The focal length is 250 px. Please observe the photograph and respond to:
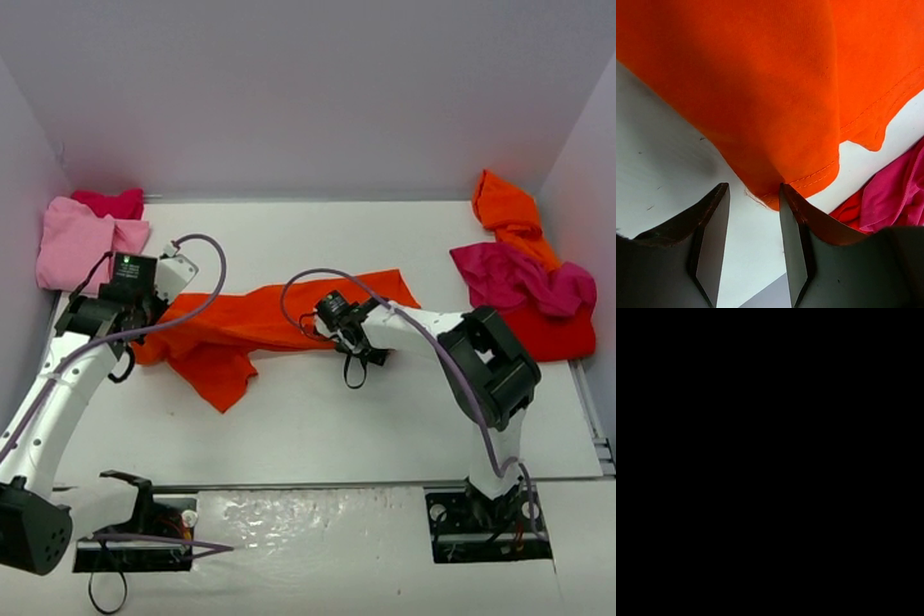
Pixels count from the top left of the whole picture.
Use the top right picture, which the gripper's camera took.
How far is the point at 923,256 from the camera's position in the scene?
0.106ft

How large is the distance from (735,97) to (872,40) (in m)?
0.08

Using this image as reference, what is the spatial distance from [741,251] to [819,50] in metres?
0.22

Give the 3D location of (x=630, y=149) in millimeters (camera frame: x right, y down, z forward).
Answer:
(-58, -2, 100)

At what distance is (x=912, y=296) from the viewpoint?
3.1 centimetres

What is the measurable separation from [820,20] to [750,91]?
0.121ft

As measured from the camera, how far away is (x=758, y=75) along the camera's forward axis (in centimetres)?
9.8

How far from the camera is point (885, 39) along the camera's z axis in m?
0.14

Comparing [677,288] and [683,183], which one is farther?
[683,183]

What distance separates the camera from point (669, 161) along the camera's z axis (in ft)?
0.39

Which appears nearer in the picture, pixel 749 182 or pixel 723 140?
pixel 723 140

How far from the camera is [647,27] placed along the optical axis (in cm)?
6.9

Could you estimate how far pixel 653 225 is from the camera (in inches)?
5.74

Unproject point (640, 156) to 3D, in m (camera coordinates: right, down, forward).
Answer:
(-0.056, 0.001, 0.106)

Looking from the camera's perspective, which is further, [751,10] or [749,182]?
[749,182]

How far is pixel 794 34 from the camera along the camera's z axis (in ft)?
0.31

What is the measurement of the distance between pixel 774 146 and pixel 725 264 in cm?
18.7
